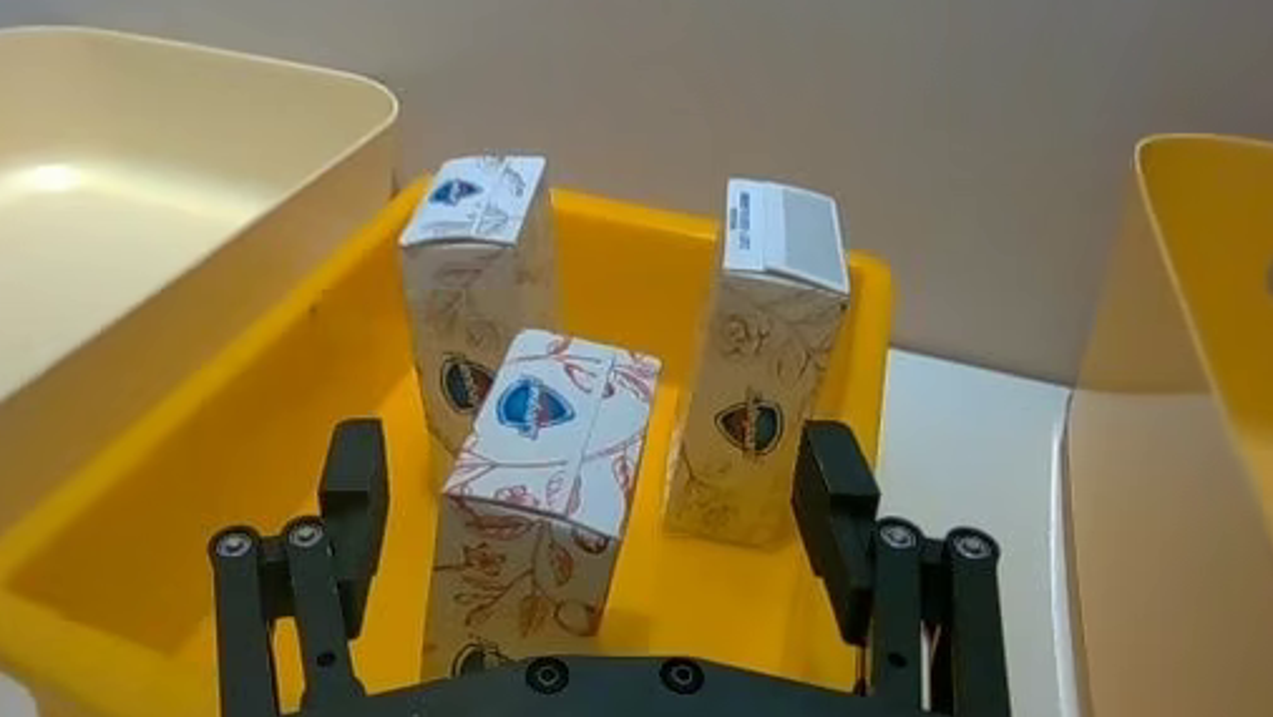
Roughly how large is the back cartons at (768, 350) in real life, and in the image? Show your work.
Physical size ≈ 11.4 cm
Edge pixels: (733, 544), (798, 188)
Apparent size = √((798 − 733)² + (544 − 188)²) = 362 px
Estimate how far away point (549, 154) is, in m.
0.451
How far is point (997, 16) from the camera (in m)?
0.358
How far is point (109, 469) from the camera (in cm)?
23.5
